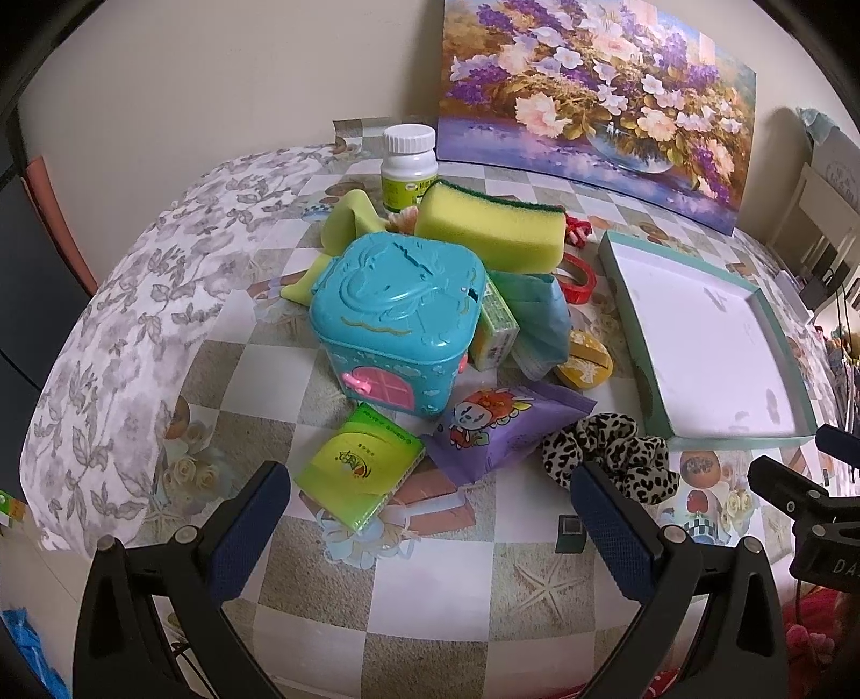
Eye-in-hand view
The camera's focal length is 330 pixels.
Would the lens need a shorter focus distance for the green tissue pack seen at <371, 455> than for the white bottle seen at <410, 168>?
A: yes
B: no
A: yes
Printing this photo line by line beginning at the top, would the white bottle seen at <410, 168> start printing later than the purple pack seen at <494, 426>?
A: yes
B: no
B: no
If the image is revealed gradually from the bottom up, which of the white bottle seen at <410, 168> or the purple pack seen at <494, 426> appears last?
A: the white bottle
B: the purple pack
A: the white bottle
